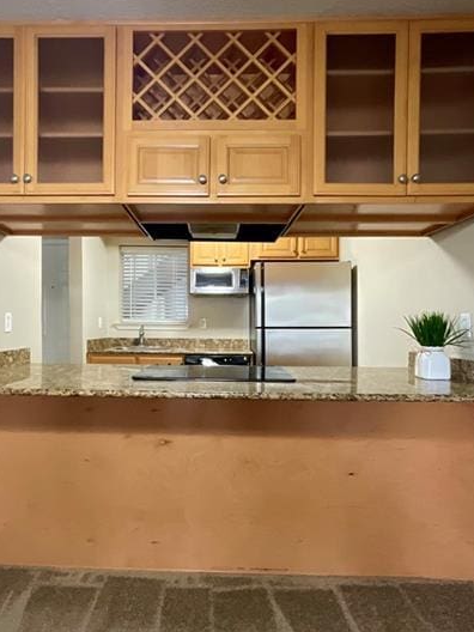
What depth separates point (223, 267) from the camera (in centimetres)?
451

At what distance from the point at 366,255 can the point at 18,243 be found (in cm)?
248

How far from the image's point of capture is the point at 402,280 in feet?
9.42

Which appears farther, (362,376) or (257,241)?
(257,241)

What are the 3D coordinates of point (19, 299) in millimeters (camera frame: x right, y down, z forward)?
(-1230, -90, 2470)

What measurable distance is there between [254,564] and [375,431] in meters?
0.80

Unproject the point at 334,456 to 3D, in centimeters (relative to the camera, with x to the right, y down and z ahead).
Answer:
(43, 62, 202)

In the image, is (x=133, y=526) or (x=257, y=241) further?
(x=257, y=241)

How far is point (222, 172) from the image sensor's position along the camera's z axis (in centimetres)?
180

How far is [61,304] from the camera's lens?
14.0 ft

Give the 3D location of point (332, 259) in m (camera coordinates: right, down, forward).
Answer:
(0.88, -0.53, 4.33)

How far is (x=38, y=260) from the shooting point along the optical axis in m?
2.71

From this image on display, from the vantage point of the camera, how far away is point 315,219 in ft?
7.32

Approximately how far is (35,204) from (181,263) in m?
3.19

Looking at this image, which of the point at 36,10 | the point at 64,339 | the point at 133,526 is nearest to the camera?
the point at 36,10

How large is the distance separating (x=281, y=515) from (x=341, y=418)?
51 centimetres

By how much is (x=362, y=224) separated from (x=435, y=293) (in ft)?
1.76

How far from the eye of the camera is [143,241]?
16.4ft

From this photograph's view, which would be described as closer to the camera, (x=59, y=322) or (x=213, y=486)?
(x=213, y=486)

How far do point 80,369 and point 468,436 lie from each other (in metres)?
1.83

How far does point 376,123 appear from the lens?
189 centimetres

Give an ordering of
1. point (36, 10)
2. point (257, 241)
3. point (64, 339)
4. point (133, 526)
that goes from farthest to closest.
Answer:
1. point (64, 339)
2. point (257, 241)
3. point (133, 526)
4. point (36, 10)

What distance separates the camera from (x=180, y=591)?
1825 mm
